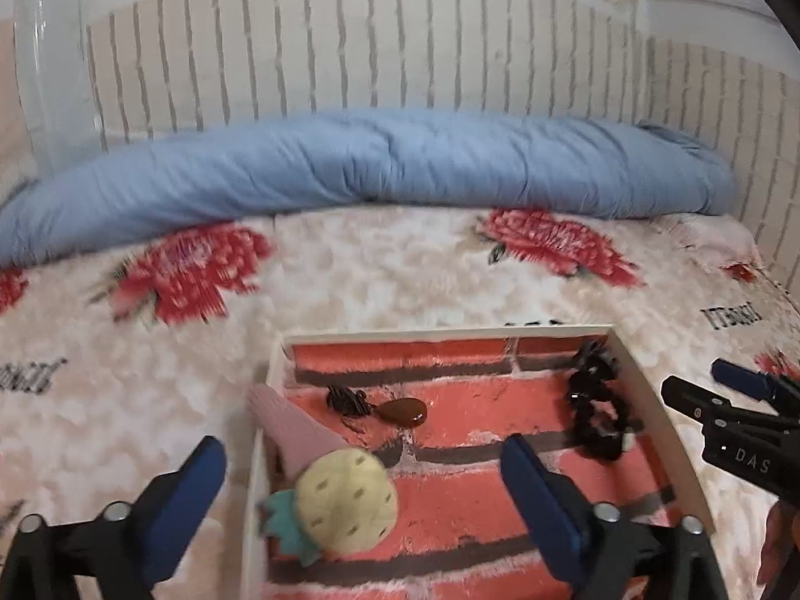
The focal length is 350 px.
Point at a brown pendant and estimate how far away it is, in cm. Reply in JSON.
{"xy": [403, 413], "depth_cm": 25.8}
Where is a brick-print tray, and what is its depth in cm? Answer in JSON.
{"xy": [457, 580], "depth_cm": 17.2}
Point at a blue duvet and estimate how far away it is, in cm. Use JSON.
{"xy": [340, 158], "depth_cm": 51.8}
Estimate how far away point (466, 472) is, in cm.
22.7
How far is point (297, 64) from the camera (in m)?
0.700
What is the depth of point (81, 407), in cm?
26.6
